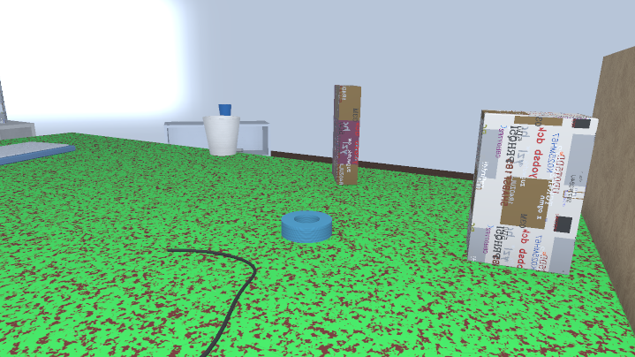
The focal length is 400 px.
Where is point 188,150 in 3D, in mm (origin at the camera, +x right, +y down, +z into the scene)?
(-329, -71, 1041)

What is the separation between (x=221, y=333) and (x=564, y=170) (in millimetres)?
343

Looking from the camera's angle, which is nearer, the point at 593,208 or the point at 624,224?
the point at 624,224

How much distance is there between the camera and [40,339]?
297mm

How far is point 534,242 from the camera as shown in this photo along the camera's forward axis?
1.327 feet

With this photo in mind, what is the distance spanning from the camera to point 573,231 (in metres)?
0.39

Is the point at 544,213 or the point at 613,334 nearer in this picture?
the point at 613,334

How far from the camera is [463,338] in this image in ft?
0.99

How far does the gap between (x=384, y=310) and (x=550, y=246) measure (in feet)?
0.64

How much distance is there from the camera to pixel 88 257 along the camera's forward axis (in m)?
0.43

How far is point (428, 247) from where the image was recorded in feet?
1.52

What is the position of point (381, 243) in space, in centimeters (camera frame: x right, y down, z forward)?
(7.7, 7.7, 47.5)

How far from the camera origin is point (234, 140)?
988 mm

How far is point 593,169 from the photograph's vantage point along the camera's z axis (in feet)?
2.00

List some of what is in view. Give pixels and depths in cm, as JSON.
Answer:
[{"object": "box", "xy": [346, 134], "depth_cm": 71.2}]

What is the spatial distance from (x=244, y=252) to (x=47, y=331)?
0.19 meters

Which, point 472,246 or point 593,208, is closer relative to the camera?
point 472,246

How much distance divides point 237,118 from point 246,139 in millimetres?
1339
